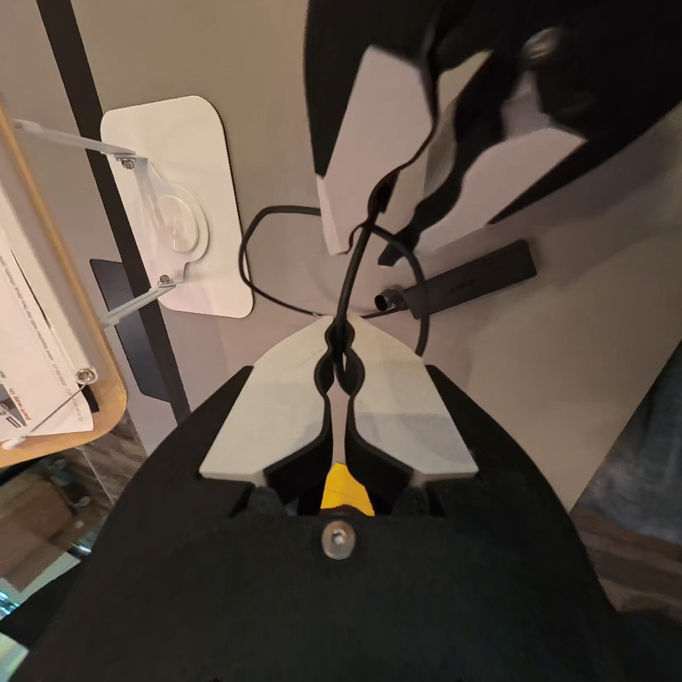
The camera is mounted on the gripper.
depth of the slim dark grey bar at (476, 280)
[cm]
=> 25.5 cm
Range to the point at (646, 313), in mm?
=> 230 mm
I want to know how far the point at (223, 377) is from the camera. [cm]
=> 44.5 cm
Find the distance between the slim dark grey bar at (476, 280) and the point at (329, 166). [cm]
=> 20.3 cm
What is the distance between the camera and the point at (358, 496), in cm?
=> 38.3 cm
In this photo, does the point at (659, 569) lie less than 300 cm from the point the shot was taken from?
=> Yes
